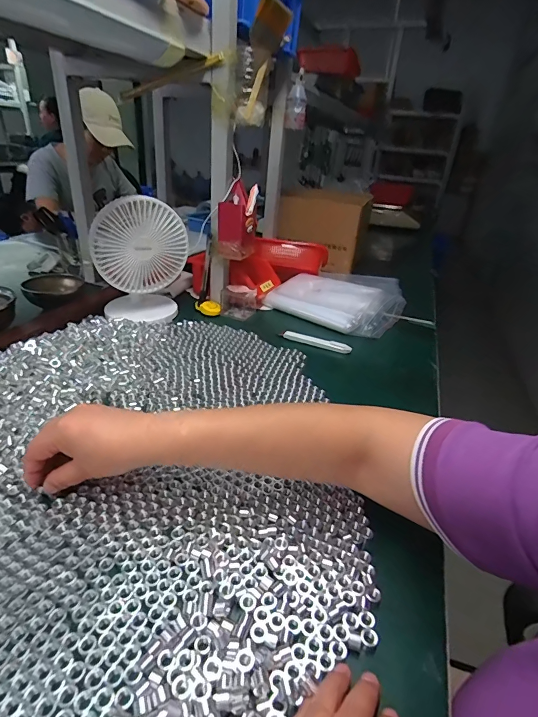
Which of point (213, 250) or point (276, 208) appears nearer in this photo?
point (213, 250)

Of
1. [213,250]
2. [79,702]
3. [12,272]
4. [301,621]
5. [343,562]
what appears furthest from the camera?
[12,272]

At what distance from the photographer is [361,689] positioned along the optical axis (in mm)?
244

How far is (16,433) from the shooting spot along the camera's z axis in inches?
16.98

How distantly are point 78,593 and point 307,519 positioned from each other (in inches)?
7.81

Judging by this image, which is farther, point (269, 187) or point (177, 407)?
point (269, 187)

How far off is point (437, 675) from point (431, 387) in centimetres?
44.3

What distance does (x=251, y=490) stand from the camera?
39.4 centimetres

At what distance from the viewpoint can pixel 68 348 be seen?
0.568 m

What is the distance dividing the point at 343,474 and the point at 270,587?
0.352ft

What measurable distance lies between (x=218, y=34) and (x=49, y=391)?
59.9 centimetres

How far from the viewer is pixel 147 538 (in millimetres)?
342

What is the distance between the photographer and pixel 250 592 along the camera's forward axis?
0.998 feet

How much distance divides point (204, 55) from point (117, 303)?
44.8cm

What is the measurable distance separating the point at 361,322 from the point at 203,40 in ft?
1.717

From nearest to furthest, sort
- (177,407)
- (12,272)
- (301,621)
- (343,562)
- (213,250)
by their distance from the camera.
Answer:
1. (301,621)
2. (343,562)
3. (177,407)
4. (213,250)
5. (12,272)

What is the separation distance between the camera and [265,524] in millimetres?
361

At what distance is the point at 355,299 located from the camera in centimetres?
78.8

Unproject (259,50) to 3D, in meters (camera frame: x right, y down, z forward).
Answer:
(-0.015, -0.471, 0.592)

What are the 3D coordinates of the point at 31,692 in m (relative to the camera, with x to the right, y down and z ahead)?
(-0.151, 0.213, 0.246)

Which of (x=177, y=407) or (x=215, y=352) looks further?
(x=215, y=352)

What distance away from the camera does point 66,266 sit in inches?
35.91

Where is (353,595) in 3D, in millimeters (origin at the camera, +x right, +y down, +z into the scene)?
(67, 188, 307)
